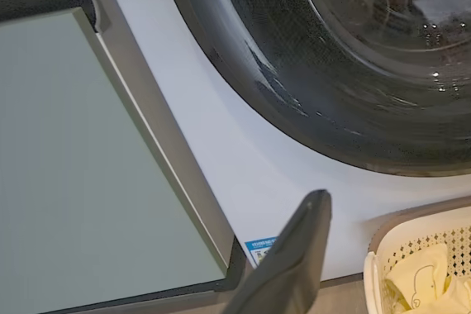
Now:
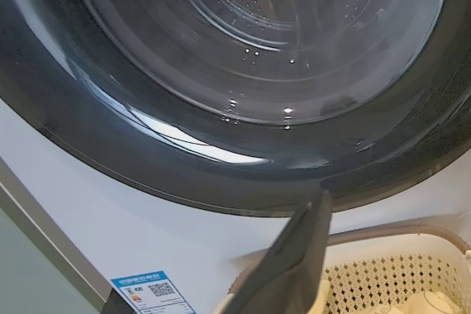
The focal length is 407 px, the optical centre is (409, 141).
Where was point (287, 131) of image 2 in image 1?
[445, 93]
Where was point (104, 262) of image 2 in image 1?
[242, 225]
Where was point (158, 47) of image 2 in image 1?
[337, 11]
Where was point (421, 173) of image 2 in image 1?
out of view
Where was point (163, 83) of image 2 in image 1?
[339, 46]
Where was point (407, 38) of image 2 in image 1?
out of view
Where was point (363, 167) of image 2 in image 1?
out of view
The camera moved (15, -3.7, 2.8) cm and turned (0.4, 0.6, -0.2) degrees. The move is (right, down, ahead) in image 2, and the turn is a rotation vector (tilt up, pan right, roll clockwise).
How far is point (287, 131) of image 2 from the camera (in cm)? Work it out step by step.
In image 1: (445, 93)
Lens distortion: small
Without the rotation = (445, 93) rotated by (-0.4, -0.6, 0.2) degrees = (441, 96)
Parallax in x = 441 - 287 = 154 px
Pixels from centre = 441 - 409 = 32 px
Depth = (focal length * move right - pixels from centre * move ahead) / parallax = (407 * 15 - 32 * 2.8) / 154 = (6105 - 89.6) / 154 = 6015.4 / 154 = 39.1 cm
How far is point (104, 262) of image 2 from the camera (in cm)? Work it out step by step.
In image 1: (242, 225)
Lens distortion: too large to triangulate
Depth ~ 47.6 cm
